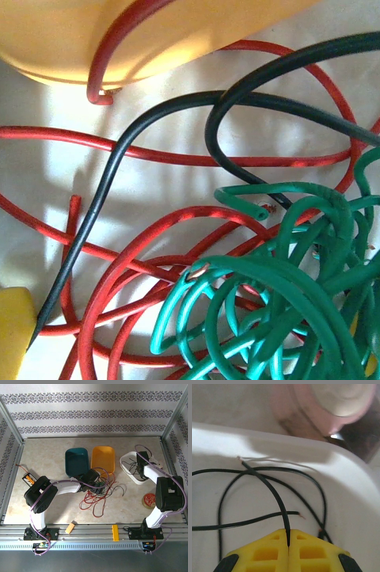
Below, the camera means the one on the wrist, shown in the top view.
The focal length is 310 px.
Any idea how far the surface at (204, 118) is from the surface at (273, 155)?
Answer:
27 mm
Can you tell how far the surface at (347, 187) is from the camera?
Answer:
108 mm
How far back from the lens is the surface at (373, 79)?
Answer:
115 mm
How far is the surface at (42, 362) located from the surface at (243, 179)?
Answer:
87 mm
